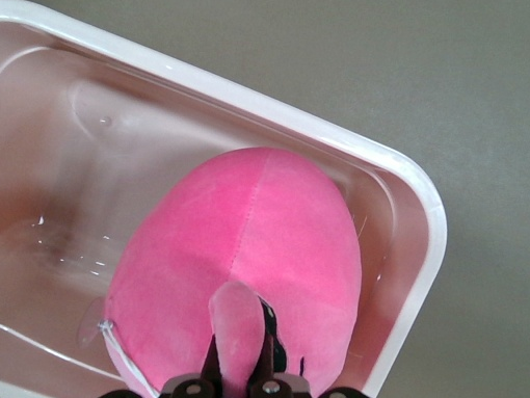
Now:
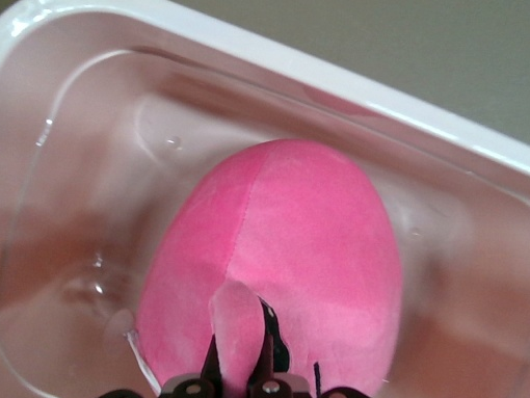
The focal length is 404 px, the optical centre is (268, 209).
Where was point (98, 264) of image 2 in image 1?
[40, 223]
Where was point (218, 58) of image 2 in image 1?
[107, 59]
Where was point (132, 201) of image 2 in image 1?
[70, 170]
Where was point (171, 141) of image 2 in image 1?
[104, 121]
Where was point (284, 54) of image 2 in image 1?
[152, 58]
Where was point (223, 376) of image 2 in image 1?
on the gripper
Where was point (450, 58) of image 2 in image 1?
[343, 53]
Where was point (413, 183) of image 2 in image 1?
[310, 159]
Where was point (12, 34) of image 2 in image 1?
out of view
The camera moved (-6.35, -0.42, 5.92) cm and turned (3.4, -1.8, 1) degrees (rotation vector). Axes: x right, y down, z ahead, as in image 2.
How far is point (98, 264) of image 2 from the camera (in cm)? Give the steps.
Same point in image 1: (40, 223)
Lens distortion: small
Corrected for the turn = (40, 223) rotated by (-3.4, 1.8, -1) degrees = (56, 250)
Shift in x = 56 - 98 = -42 px
Pixels from centre = 56 - 268 = -212 px
Depth = (focal length * move right - pixels from centre * move ahead) / shift = (404 * (-6.35) - (-212) * 5.92) / (-42) = (-2565.4 - (-1255.04)) / (-42) = -1310.36 / (-42) = 31.2 cm
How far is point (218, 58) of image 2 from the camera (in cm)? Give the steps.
Same point in image 1: (107, 59)
Lens distortion: small
Corrected for the turn = (107, 59) rotated by (-3.4, 1.8, -1) degrees = (122, 90)
Shift in x = 122 - 218 = -96 px
Pixels from centre = 122 - 268 = -146 px
Depth = (focal length * move right - pixels from centre * move ahead) / shift = (404 * (-6.35) - (-146) * 5.92) / (-96) = (-2565.4 - (-864.32)) / (-96) = -1701.08 / (-96) = 17.7 cm
